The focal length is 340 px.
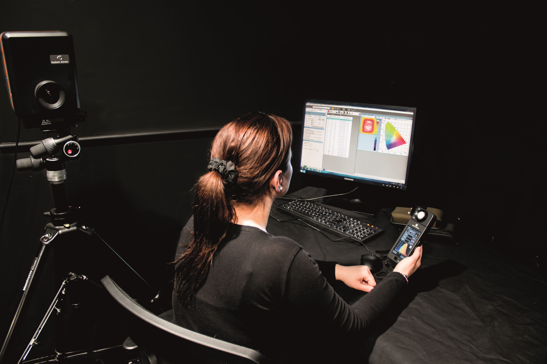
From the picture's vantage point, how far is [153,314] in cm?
63

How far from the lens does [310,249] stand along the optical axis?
1.30 m

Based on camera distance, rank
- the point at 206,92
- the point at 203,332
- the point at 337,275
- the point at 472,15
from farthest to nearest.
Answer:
the point at 206,92, the point at 472,15, the point at 337,275, the point at 203,332

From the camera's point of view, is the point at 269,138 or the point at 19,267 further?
the point at 19,267

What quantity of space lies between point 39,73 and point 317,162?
1.22 m

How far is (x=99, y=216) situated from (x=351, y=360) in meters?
1.38

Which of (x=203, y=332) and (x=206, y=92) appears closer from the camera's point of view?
(x=203, y=332)

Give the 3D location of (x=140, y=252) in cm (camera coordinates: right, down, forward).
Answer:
(-72, 38, 184)

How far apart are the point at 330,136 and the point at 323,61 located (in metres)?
0.61

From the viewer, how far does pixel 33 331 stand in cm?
166

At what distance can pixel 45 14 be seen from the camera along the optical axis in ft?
4.65

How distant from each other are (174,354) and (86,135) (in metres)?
1.28

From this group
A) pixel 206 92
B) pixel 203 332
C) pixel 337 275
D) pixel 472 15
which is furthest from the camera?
pixel 206 92

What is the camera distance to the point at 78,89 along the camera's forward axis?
134 centimetres

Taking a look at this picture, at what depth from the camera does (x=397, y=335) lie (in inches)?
35.4

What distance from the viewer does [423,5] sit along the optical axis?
5.56 feet

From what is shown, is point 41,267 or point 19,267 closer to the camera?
point 41,267

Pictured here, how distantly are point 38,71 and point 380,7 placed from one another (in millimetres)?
1721

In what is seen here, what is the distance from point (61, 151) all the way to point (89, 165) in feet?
1.37

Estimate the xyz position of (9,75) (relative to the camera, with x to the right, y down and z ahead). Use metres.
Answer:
(-0.88, -0.35, 1.13)

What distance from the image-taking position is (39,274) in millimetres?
1236

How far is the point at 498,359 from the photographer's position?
0.83m

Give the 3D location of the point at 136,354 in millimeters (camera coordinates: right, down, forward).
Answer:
(-631, 798, 1567)
